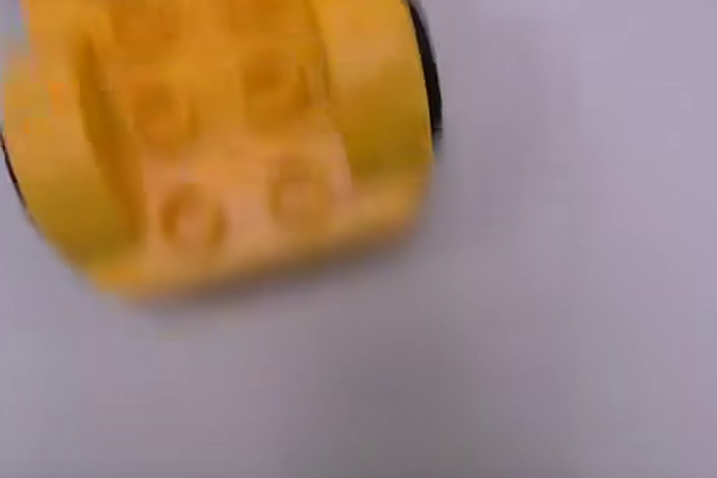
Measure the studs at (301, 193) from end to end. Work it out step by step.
Real size ≈ 1.0 cm
Edges: (301, 158), (301, 230)
Size in pixels = 230 - 158 = 72 px
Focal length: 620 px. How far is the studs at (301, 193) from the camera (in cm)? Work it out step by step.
Distance = focal length · real size / size in pixels = 620 · 1.0 / 72 = 8.6 cm
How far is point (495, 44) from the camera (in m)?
0.107
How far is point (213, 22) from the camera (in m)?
0.088
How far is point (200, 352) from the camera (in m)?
0.109
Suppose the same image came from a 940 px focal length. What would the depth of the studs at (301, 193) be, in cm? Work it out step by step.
Distance = focal length · real size / size in pixels = 940 · 1.0 / 72 = 13.1 cm
